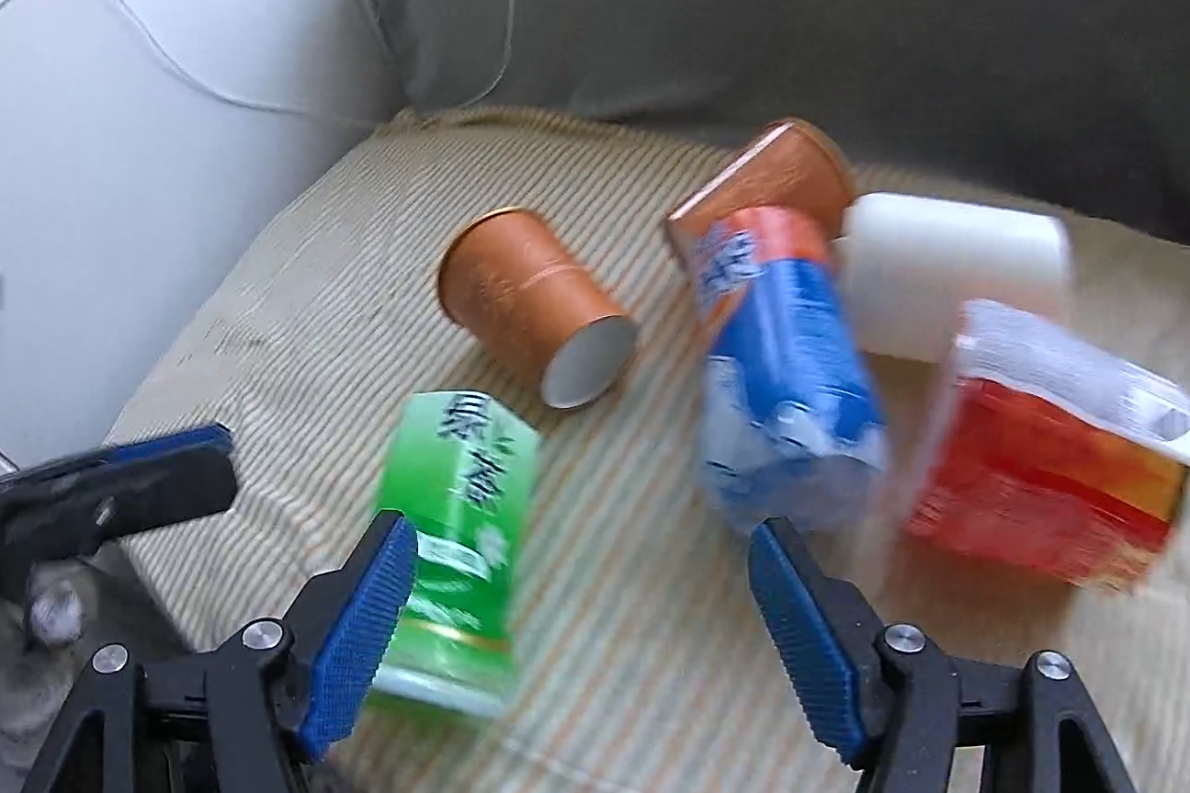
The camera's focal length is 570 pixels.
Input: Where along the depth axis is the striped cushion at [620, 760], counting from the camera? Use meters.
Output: 0.158
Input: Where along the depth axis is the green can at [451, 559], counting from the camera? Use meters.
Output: 0.169
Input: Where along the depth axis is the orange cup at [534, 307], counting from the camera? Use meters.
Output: 0.231
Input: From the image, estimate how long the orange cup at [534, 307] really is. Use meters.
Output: 0.101
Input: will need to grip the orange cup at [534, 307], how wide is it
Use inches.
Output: 2.2
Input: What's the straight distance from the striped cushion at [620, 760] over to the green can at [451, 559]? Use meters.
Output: 0.090
